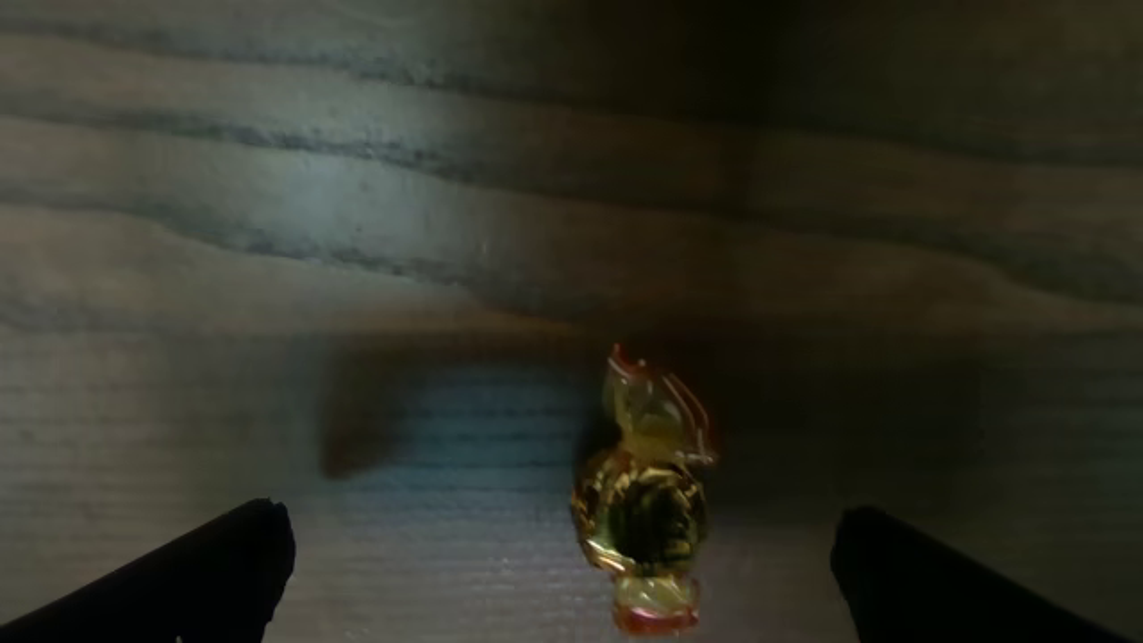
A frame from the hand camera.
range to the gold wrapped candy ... 96 millimetres
